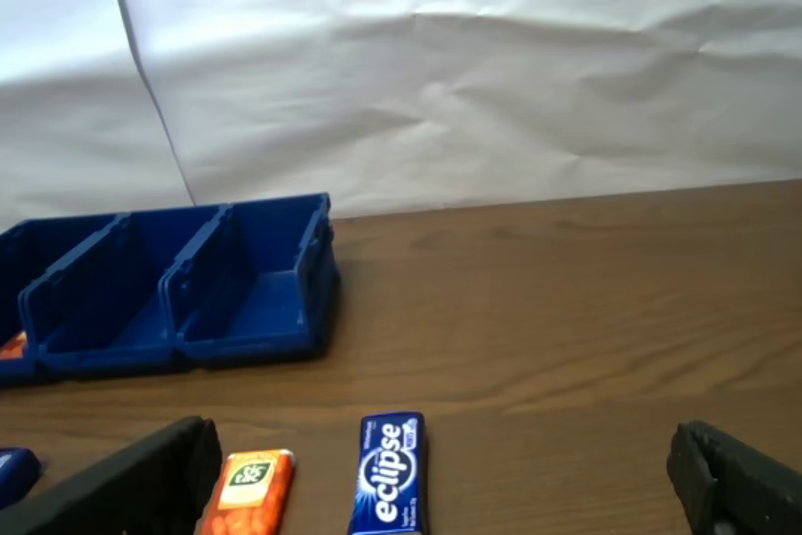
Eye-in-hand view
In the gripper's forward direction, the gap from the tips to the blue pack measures 0.103m.
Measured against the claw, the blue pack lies left.
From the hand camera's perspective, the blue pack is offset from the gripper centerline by 0.144m down.
